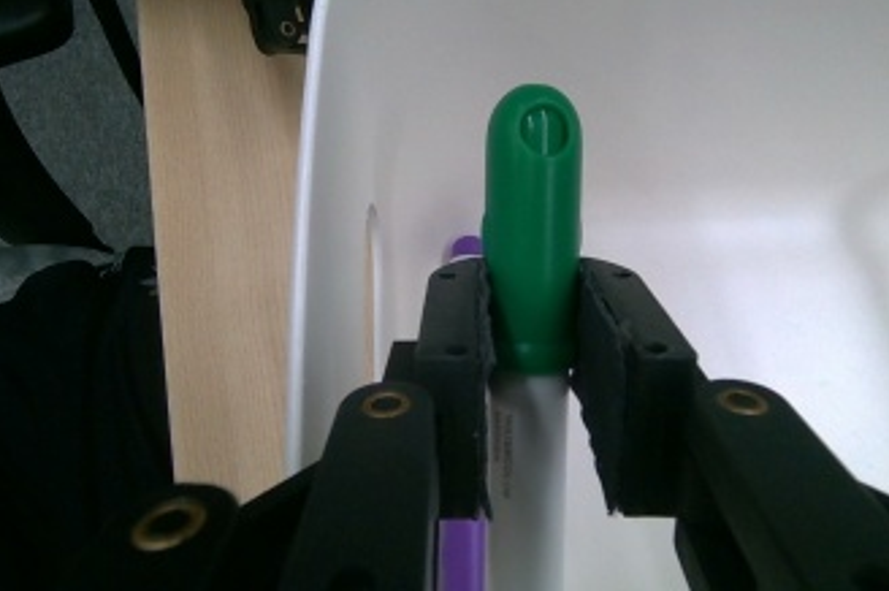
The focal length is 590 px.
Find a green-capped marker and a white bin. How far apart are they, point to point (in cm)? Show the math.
Green-capped marker: at (532, 229), depth ≈ 9.6 cm
White bin: at (806, 82), depth ≈ 17.0 cm
Offset in the image plane ≈ 9.8 cm
Depth offset = 17.0 - 9.6 = 7.4 cm
Straight-line distance = √(offset in the image plane² + depth offset²) = √(9.8² + 7.4²) = 12.3 cm
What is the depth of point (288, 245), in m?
0.237
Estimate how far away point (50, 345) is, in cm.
28.4
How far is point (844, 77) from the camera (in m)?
0.170
